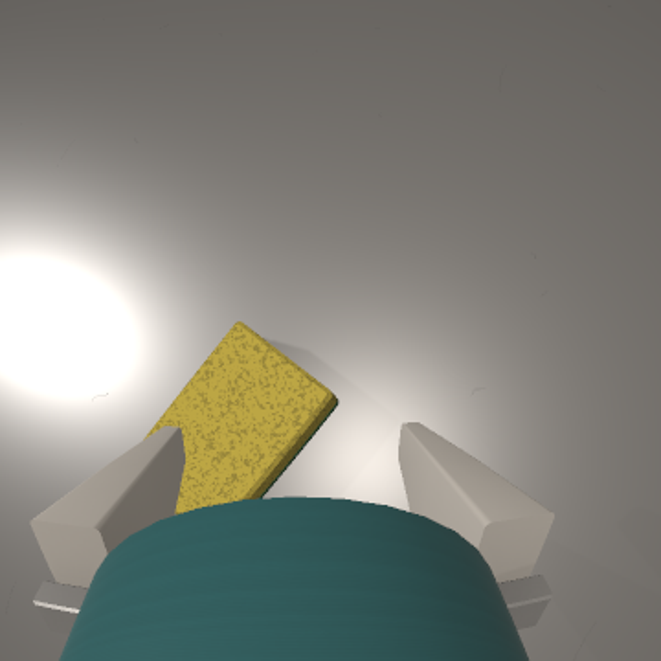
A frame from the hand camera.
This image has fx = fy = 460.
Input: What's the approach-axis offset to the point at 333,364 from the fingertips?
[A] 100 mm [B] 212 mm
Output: A
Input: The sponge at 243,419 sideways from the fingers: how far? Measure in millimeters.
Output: Left 20 mm
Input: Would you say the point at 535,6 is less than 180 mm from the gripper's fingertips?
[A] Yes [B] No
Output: B
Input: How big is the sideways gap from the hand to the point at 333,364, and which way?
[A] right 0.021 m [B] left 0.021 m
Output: A
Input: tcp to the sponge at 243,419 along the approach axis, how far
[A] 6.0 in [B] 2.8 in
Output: B
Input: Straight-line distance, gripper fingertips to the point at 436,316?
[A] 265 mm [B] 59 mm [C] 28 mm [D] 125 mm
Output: D
